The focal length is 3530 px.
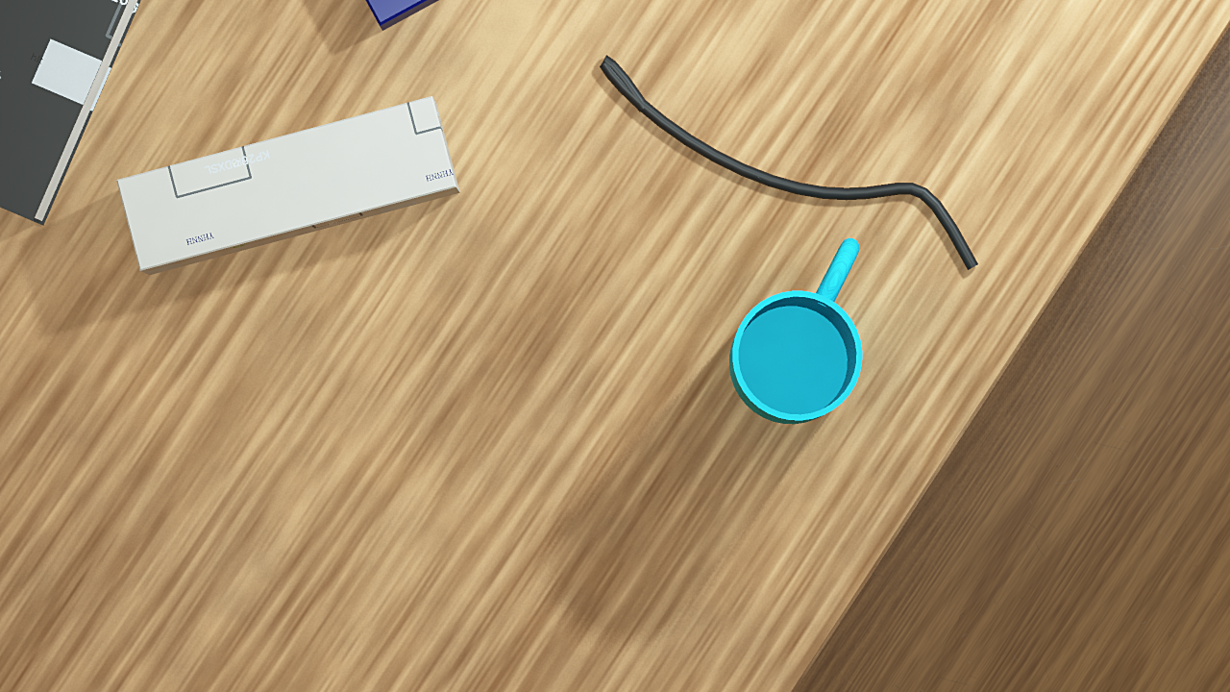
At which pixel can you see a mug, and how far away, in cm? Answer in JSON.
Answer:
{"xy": [799, 350], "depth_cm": 188.5}

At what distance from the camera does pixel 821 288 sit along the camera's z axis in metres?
1.811

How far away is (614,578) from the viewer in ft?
6.185

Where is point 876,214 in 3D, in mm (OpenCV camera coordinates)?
(140, -70, 1891)

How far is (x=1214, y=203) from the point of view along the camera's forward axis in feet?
8.476

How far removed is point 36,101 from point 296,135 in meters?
0.139

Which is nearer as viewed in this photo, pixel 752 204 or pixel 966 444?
pixel 752 204

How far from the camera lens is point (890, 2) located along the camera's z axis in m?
1.896

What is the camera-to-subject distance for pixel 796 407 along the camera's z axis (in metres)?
1.884

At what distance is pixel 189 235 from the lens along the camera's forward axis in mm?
1859

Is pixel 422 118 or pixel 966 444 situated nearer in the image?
pixel 422 118

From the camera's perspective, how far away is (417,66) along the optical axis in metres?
1.898

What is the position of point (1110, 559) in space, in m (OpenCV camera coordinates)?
(0.361, 0.156, 2.573)

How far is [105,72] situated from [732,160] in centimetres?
34.0

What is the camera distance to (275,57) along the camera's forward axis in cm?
189.9

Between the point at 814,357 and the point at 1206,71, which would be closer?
the point at 814,357

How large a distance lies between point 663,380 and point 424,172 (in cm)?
17.0

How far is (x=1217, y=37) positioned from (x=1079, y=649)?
30.71 inches
